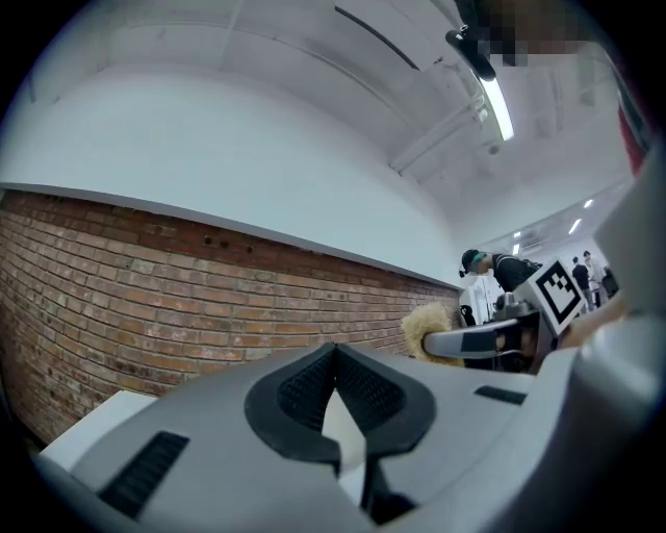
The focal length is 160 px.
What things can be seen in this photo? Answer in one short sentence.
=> There is a gripper with dark jaws, a brick wall, a fuzzy tan object, a black-and-white square marker, ceiling lights and some people.
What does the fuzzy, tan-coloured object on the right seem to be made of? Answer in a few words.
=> Shaggy fibres or bristles
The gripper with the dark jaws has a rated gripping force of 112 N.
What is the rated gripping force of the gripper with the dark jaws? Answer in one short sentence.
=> The gripper's rated gripping force is 112 N.
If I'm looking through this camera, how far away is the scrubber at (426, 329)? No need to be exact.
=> 15 cm
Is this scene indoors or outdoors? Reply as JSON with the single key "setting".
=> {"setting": "indoors"}
